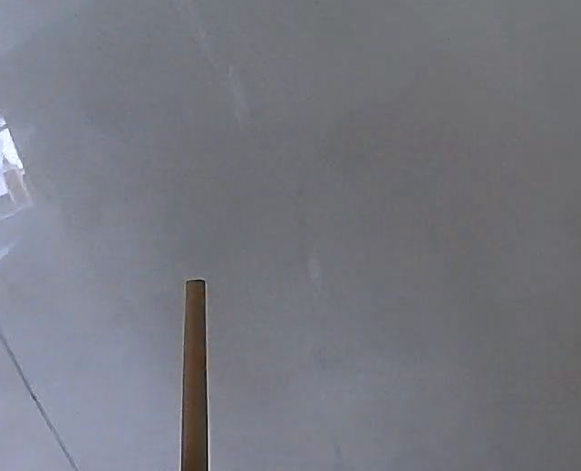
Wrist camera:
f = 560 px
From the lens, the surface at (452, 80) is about 0.171 meters away.
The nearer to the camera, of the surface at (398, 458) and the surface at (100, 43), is the surface at (100, 43).
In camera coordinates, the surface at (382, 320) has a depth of 0.202 meters.
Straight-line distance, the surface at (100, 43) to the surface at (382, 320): 0.136 meters.
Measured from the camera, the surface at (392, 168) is 0.182 meters away.
